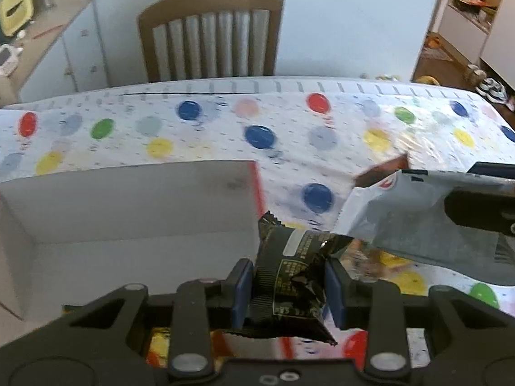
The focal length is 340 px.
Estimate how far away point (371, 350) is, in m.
0.064
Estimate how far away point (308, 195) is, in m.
0.407
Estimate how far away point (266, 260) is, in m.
0.142
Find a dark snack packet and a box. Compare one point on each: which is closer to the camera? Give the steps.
Dark snack packet: pixel (288, 284), depth: about 13.7 cm
Box: pixel (60, 239), depth: about 31.0 cm
Compare the depths: 13.7 < 31.0
Closer to the camera: dark snack packet
